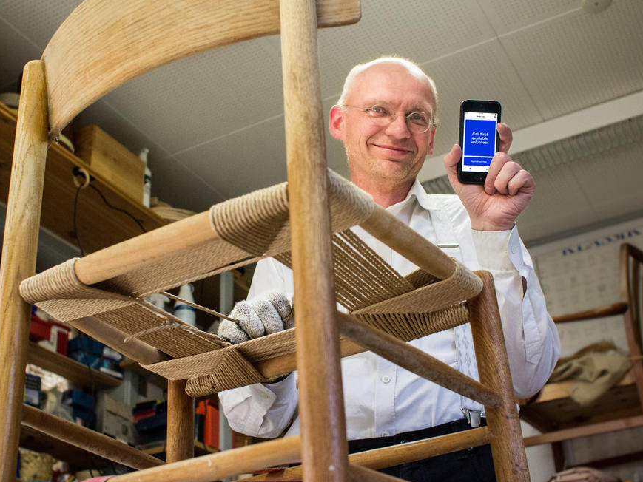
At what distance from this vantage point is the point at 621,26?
293 centimetres

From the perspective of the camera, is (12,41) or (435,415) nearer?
(435,415)

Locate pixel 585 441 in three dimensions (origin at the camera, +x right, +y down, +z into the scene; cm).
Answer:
(140, 106, 395)

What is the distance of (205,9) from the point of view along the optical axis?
760mm

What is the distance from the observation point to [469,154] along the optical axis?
1074mm

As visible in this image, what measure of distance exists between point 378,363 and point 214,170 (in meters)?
2.41

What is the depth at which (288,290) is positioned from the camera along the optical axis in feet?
4.34

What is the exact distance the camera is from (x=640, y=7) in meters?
2.86

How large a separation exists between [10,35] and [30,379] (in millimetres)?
1265

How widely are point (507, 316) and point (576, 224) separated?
3.46 meters

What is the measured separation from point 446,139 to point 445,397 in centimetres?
243

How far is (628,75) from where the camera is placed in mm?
3178

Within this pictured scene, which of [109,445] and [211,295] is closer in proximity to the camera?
[109,445]

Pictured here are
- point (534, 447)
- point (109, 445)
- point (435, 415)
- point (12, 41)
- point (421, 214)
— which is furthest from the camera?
point (534, 447)

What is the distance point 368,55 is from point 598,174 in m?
1.55

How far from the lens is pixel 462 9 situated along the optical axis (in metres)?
2.78

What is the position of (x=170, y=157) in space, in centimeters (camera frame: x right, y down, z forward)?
(-68, -38, 338)

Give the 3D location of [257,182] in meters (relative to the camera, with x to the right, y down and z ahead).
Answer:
(-0.31, -0.28, 3.64)

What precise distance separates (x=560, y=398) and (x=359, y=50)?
1612 mm

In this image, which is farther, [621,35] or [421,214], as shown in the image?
[621,35]

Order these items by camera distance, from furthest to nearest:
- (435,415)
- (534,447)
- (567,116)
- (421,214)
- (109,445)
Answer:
(534,447) → (567,116) → (421,214) → (435,415) → (109,445)

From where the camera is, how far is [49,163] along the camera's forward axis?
2.67 m

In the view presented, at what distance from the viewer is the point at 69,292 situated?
0.74m
